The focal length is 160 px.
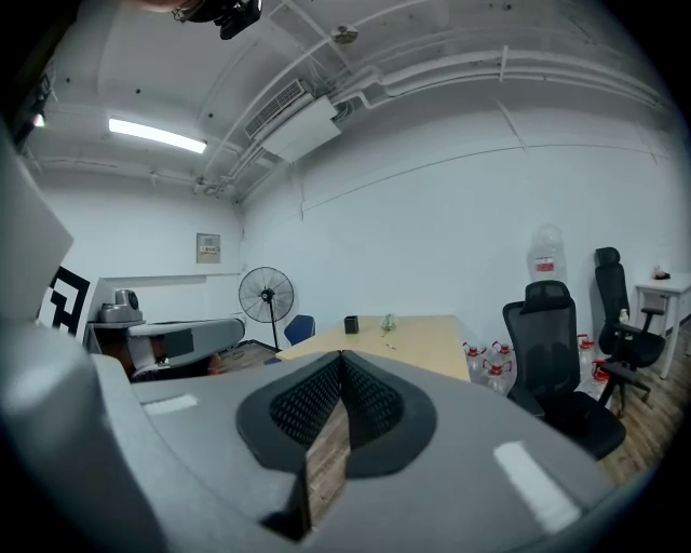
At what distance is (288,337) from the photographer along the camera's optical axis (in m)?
1.65

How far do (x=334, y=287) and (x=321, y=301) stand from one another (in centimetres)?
27.0

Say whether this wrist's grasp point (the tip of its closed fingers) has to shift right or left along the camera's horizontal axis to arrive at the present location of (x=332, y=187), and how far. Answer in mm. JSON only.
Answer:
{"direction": "left", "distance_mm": 137}

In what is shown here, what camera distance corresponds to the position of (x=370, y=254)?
5.358ft

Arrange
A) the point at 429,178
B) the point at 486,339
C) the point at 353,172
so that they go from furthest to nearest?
1. the point at 353,172
2. the point at 429,178
3. the point at 486,339

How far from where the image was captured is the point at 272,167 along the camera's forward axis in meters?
2.33

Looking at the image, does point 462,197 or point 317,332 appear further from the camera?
point 317,332

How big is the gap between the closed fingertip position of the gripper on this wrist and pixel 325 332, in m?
1.25

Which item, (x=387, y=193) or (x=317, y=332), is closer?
(x=387, y=193)

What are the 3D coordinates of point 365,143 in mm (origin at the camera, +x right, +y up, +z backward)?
(258, 1508, -1641)

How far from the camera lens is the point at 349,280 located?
176.5 centimetres

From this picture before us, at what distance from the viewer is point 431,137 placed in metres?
1.26

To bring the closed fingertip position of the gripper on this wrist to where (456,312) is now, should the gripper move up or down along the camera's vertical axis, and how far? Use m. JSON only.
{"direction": "down", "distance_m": 0.312}

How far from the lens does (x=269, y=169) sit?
239.8 centimetres

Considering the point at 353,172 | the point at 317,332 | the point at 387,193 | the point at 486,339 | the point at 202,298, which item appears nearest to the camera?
the point at 486,339

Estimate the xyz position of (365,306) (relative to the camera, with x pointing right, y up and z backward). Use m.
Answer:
(0.227, -0.373, -1.674)

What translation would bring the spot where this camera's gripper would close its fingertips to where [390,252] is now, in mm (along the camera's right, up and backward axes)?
(455, 229, -1423)

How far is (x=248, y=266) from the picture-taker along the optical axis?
289.7 centimetres

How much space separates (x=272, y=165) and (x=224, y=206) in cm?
137.1

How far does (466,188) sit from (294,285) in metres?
2.27

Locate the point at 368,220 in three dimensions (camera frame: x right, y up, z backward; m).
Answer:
(0.258, 0.513, -1.635)

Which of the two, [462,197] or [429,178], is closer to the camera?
[462,197]

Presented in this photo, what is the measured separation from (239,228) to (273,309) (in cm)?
201.5

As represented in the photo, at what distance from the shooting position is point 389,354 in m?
0.78

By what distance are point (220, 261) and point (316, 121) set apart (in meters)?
2.80

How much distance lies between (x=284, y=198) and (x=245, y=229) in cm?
129.1

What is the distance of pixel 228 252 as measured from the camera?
2.80 meters
